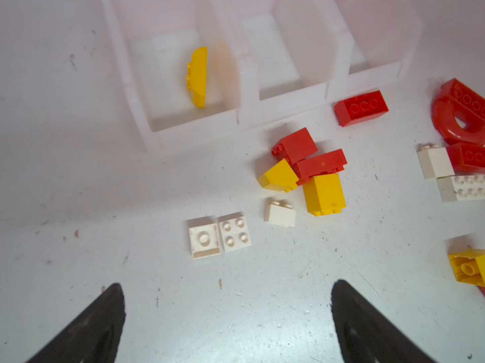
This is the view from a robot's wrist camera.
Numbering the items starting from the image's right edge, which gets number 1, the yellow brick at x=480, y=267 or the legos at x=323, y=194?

The yellow brick

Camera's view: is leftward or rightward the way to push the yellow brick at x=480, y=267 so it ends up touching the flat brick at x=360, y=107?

Leftward

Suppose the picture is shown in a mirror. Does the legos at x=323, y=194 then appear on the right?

No

